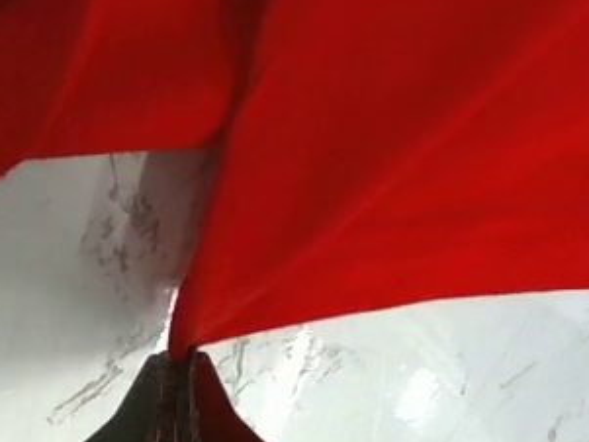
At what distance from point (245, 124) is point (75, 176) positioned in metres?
0.029

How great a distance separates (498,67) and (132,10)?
0.213 ft

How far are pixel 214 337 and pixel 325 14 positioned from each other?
0.063 meters

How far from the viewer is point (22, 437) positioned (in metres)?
0.151

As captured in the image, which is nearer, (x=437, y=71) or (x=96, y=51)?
(x=96, y=51)

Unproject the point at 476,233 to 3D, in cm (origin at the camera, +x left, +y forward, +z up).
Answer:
(-3.7, 16.8, -0.3)

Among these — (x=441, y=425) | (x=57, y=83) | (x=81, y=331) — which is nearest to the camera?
(x=57, y=83)

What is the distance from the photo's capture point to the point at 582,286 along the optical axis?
0.193 metres

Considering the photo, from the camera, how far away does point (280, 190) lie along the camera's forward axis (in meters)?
0.133

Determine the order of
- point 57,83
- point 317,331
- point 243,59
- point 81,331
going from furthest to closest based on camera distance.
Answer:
point 317,331, point 81,331, point 243,59, point 57,83

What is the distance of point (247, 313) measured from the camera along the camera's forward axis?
0.480ft

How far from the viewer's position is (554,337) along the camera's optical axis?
0.246 m

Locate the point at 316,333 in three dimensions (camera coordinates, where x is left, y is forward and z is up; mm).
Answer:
(-5, 181, -26)

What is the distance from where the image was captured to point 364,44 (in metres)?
0.128

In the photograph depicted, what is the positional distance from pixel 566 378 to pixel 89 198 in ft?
0.650

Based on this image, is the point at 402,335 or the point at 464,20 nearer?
the point at 464,20

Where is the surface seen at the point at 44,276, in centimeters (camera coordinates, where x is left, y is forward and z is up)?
(4.4, 13.1, -1.0)

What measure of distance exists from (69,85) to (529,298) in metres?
0.159

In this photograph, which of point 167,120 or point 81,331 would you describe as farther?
point 81,331

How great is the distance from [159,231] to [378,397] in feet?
0.328

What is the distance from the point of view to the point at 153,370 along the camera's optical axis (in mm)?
131

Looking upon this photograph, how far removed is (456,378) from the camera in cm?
23.0

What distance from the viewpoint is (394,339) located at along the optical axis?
0.200 m
